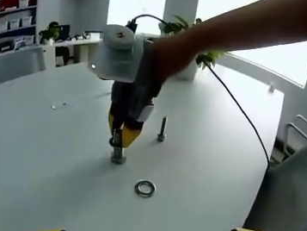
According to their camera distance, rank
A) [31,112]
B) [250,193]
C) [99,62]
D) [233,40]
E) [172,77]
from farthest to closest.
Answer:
[172,77] > [31,112] > [250,193] > [233,40] > [99,62]

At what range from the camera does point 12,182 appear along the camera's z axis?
0.243 metres

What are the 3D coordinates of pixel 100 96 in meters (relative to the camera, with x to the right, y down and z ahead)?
(-0.185, -0.069, 0.622)

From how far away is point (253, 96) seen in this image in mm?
1017

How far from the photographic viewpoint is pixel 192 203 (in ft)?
0.890

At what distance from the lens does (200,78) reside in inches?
43.75

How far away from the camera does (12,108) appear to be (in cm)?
49.7

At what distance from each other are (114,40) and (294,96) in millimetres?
2484

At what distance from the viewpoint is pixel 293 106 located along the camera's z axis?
186.7 cm

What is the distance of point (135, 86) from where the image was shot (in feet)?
0.861

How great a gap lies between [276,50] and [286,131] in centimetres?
143.2

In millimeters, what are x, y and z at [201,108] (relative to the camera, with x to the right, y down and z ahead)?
(176, -31, 658)

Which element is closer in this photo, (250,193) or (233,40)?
(233,40)

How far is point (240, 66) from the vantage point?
226.6 cm

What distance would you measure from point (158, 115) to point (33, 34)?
4567 mm

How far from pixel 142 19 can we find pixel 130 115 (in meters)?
3.525

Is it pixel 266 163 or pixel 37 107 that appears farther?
pixel 37 107
